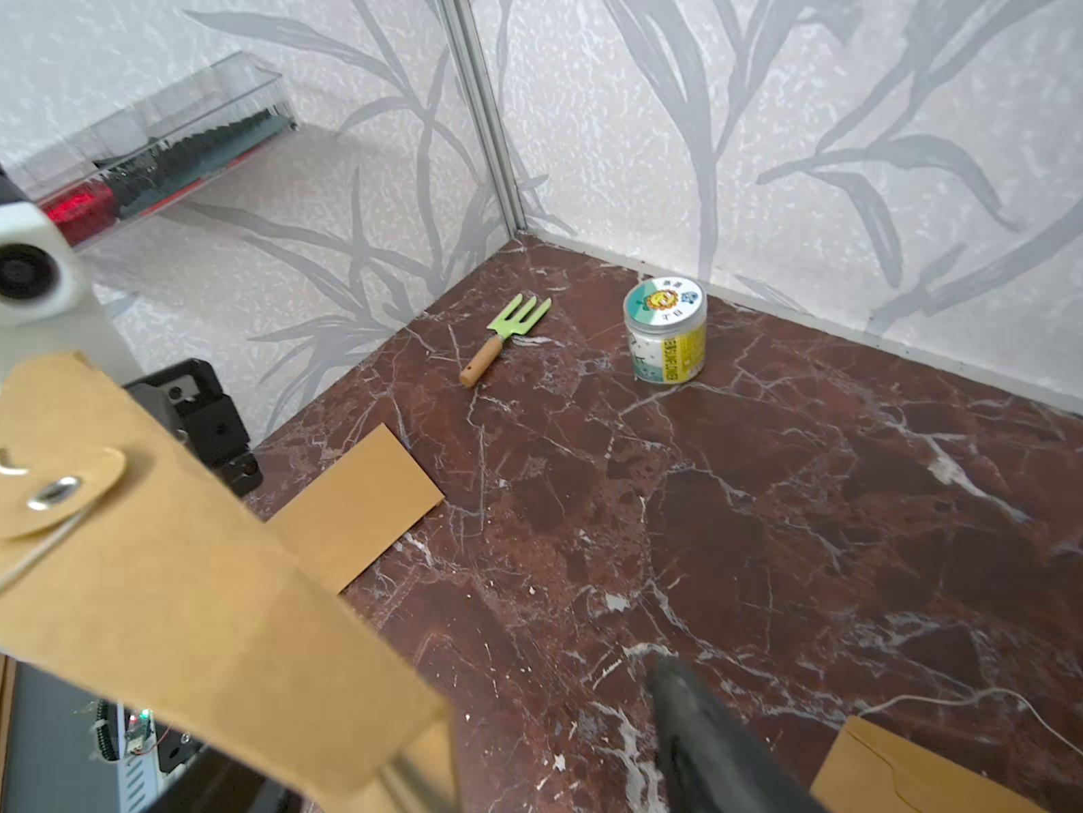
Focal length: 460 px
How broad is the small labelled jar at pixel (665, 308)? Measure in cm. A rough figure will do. ~8 cm
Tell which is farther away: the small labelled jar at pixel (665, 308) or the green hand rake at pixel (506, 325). the green hand rake
